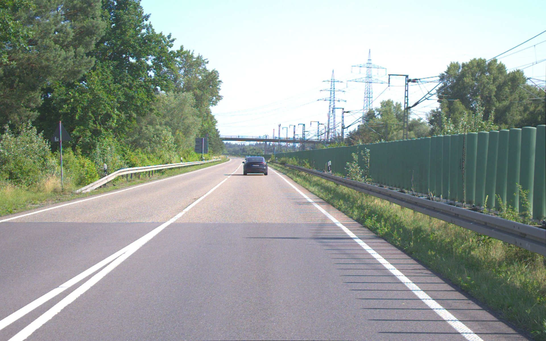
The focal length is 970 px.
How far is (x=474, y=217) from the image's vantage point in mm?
14961

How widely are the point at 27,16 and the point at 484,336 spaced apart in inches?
1095

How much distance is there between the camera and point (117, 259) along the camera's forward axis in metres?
13.9

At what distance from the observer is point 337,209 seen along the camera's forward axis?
86.3 feet

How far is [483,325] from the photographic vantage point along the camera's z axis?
28.8ft

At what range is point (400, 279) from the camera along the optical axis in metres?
12.0

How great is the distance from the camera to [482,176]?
16.2 metres

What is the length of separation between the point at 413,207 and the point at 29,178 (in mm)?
22317

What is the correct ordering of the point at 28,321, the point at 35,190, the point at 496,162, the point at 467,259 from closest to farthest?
1. the point at 28,321
2. the point at 467,259
3. the point at 496,162
4. the point at 35,190

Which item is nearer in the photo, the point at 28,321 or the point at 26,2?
the point at 28,321

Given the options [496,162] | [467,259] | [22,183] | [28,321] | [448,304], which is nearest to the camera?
[28,321]

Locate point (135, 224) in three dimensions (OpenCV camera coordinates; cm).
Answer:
(-284, 120, 2040)

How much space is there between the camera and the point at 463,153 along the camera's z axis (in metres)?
17.5

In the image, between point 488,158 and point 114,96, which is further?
point 114,96

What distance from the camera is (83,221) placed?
21525mm

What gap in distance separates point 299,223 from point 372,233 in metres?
2.64

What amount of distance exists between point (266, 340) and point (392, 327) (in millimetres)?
1279

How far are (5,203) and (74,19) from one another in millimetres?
12170

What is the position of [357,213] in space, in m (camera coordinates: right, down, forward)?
(2.15, 1.16, 24.44)

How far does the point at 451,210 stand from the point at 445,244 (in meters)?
2.39

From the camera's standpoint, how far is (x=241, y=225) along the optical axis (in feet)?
67.4

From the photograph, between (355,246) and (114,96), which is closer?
(355,246)

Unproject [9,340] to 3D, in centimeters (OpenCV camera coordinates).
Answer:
(-213, 140, 794)
